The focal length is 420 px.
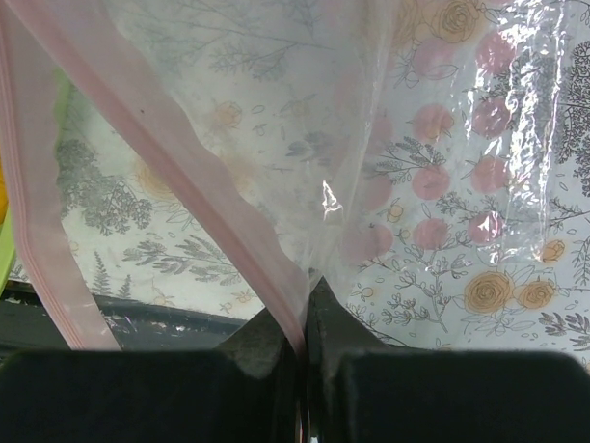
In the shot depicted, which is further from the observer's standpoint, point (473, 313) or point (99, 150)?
point (473, 313)

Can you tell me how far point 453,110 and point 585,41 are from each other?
8.9cm

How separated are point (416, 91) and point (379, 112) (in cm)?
2.7

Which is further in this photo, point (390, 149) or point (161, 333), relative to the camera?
point (161, 333)

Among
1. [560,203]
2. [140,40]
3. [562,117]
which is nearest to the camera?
[140,40]

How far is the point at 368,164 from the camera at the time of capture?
28.2 centimetres

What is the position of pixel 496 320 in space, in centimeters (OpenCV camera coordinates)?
(16.6, 8.2, 33.7)

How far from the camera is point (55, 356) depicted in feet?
0.113

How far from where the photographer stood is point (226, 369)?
34 millimetres

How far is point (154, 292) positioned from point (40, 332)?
0.099 metres

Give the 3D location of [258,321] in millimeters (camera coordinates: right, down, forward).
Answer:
(-8, 23, 96)

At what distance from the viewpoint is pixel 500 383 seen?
0.031 metres

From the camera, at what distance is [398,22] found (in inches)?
9.77

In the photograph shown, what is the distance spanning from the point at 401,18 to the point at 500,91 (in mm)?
81

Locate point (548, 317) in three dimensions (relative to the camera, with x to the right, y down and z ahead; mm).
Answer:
(210, 79, 336)

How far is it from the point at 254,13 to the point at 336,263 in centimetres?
17.7

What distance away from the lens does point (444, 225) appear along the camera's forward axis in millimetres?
302

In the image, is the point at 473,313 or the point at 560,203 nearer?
the point at 560,203

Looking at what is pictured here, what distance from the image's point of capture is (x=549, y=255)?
313 millimetres

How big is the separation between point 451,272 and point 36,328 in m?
0.326

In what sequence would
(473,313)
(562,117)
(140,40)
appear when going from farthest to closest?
(473,313)
(562,117)
(140,40)

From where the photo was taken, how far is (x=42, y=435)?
30mm

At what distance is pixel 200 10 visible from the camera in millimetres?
244
